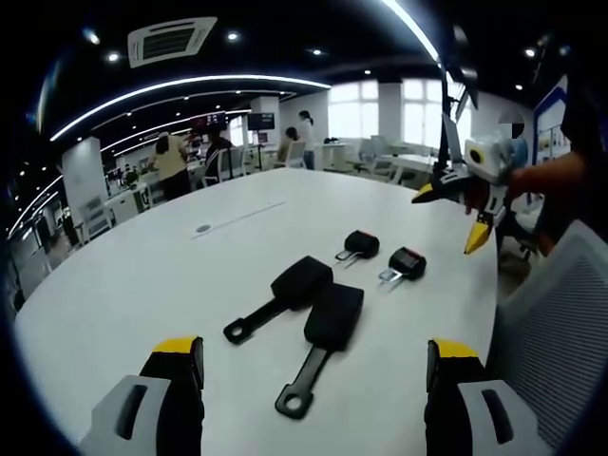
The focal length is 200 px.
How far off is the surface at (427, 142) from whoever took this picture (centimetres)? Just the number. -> 317.1
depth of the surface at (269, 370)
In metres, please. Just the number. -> 0.171
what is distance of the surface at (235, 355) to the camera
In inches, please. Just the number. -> 7.2
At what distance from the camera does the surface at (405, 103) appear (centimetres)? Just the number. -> 314.8
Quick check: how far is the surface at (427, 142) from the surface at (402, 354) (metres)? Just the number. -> 4.263
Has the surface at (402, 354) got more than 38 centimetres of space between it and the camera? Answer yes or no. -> No.
